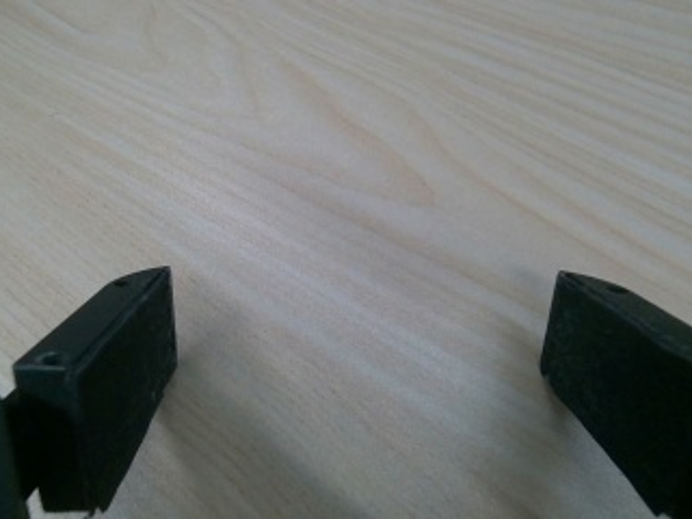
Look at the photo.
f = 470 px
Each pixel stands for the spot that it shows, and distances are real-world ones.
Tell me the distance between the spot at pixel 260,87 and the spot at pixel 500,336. Approx. 9.8cm.
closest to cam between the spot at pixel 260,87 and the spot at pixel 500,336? The spot at pixel 500,336.
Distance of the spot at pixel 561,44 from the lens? Approx. 15.9cm.
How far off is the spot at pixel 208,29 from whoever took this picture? Approx. 15.4cm.
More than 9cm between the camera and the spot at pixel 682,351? No.
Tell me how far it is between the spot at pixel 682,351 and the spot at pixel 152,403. Approx. 8.0cm.
